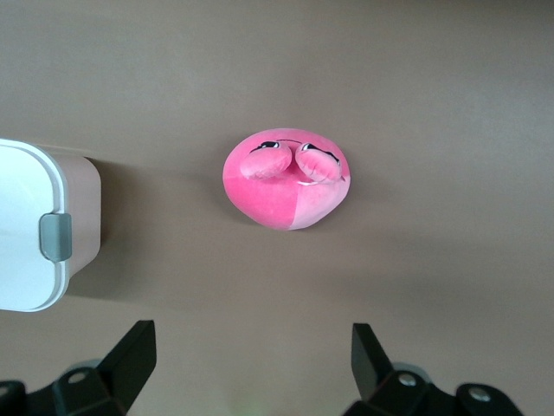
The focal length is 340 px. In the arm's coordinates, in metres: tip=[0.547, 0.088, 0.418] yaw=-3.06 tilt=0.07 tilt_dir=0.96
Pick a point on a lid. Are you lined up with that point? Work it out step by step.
Lid: pixel (35, 221)
Where the gripper would land: (278, 216)
Error right in the image ≈ -0.317 m
Error up in the image ≈ 0.003 m
Image right, in the arm's axes = (cos(yaw), sin(yaw)) = (cos(-3.06), sin(-3.06)) = (-0.997, -0.082)
Image up, in the arm's axes = (-sin(yaw), cos(yaw)) = (0.082, -0.997)
Move = error right · image right + error up · image up = -0.317 · (-0.997, -0.082) + 0.003 · (0.082, -0.997) = (0.316, 0.023) m
New position = tip + move = (0.547, 0.088) + (0.316, 0.023) = (0.863, 0.111) m
Length of the move = √(0.316² + 0.023²) = 0.317 m
Lined up (within 0.02 m)? 0.317 ≥ 0.02, so no
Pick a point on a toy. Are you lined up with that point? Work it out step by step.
Toy: pixel (286, 175)
Where the gripper would land: (278, 216)
Error right in the image ≈ 0.011 m
Error up in the image ≈ 0.058 m
Image right, in the arm's axes = (cos(yaw), sin(yaw)) = (cos(-3.06), sin(-3.06)) = (-0.997, -0.082)
Image up, in the arm's axes = (-sin(yaw), cos(yaw)) = (0.082, -0.997)
Move = error right · image right + error up · image up = 0.011 · (-0.997, -0.082) + 0.058 · (0.082, -0.997) = (-0.006, -0.059) m
New position = tip + move = (0.547, 0.088) + (-0.006, -0.059) = (0.541, 0.029) m
Length of the move = √((-0.006)² + (-0.059)²) = 0.059 m
Lined up (within 0.02 m)? 0.059 ≥ 0.02, so no
